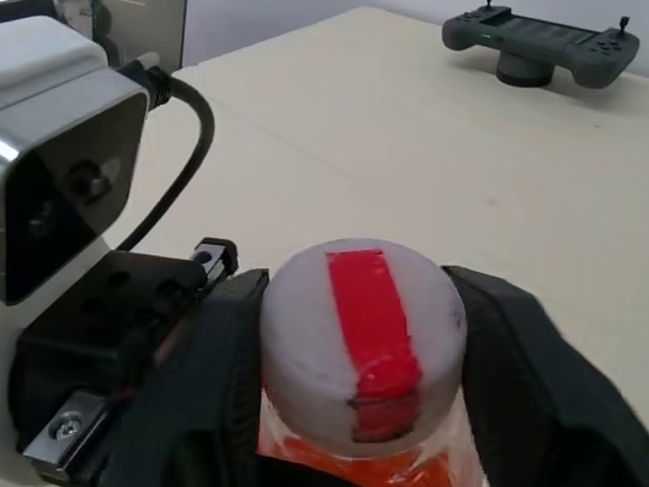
<question>checking depth order, the pale cap at pixel (362, 328) or the surface at (445, 73) nearer the camera?</question>
<answer>The pale cap at pixel (362, 328).</answer>
<question>From this vantage point, how far off is the surface at (89, 148), in mm?</question>
<answer>94 mm.</answer>
<question>Give me the range from the camera to the surface at (36, 469). (in mm)</question>
<answer>102 mm.</answer>
